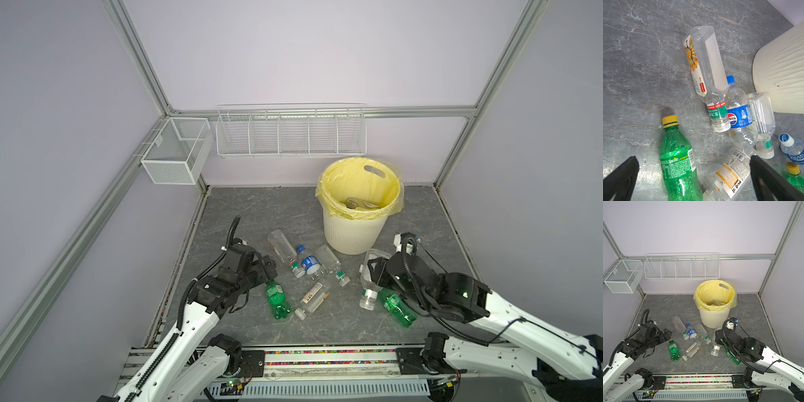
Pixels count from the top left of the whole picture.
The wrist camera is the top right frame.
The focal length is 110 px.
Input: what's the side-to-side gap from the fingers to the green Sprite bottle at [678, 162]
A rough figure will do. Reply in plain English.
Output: It comes to 20 millimetres to the left.
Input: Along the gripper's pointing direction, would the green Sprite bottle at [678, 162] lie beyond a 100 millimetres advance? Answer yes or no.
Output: no
